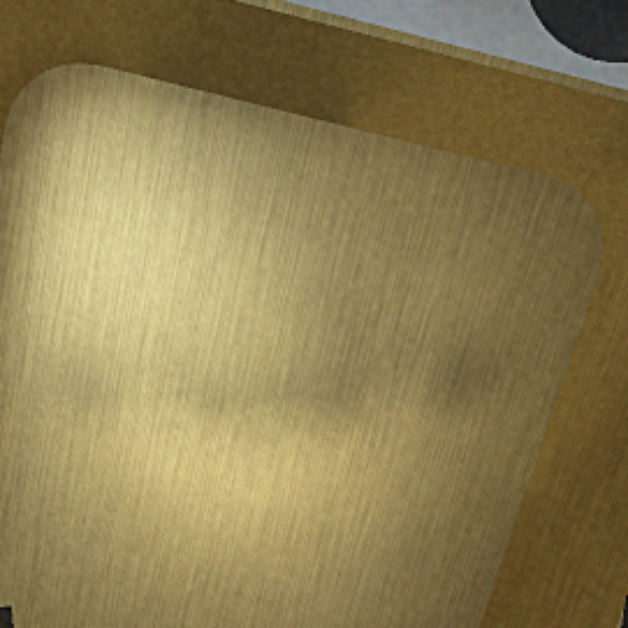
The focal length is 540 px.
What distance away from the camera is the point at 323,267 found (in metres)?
0.198

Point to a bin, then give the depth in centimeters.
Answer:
[267, 413], 19.6 centimeters

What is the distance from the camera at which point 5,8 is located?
0.147 m

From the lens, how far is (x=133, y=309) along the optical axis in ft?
0.617

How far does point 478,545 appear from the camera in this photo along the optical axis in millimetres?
209

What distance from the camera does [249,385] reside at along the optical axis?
7.66 inches

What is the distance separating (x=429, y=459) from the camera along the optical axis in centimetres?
20.5
